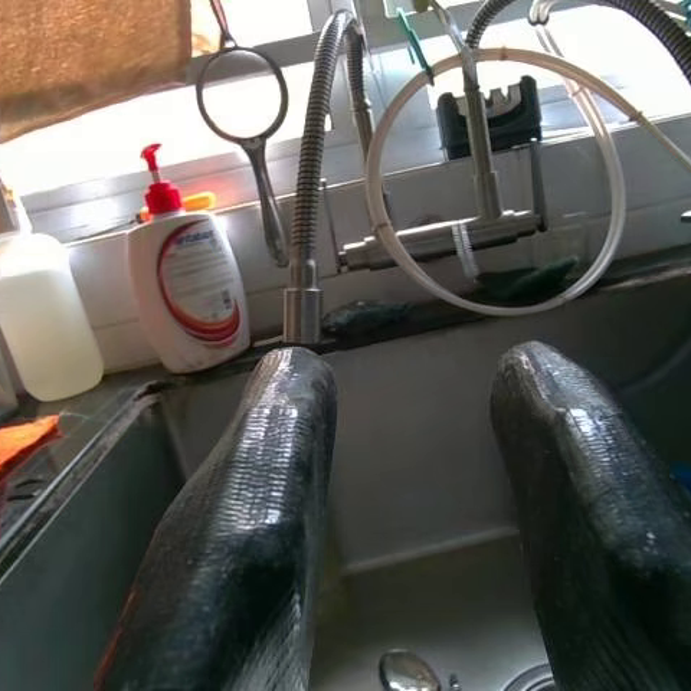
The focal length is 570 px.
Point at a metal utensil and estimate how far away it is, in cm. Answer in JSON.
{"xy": [403, 670], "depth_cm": 43.2}
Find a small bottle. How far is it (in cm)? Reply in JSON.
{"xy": [26, 274], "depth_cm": 48.2}
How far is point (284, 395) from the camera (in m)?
0.079
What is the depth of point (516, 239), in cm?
51.0
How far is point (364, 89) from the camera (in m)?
0.471
